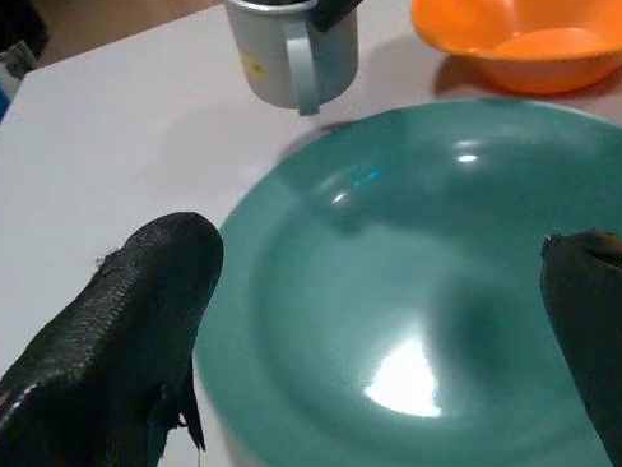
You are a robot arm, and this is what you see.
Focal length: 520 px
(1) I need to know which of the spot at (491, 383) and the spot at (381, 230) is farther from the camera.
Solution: The spot at (381, 230) lies farther out.
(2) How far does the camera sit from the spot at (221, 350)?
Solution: Maybe 22.1 centimetres.
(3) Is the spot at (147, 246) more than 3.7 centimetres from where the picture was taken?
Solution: yep
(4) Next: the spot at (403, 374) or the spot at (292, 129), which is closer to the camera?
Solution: It's the spot at (403, 374).
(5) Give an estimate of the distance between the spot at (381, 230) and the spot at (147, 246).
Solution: approx 19.8 centimetres
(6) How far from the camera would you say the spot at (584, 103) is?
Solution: About 30.3 centimetres.
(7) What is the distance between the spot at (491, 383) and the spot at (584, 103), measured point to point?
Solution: I'd say 19.7 centimetres.
